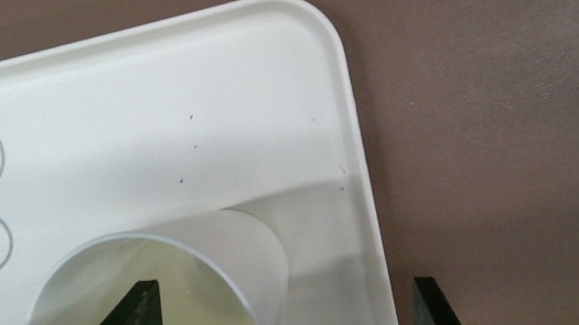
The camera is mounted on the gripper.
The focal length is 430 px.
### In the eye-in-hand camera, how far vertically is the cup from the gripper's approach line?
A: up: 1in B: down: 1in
A

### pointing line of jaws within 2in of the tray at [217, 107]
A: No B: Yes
A

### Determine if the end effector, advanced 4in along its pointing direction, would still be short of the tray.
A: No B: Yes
A

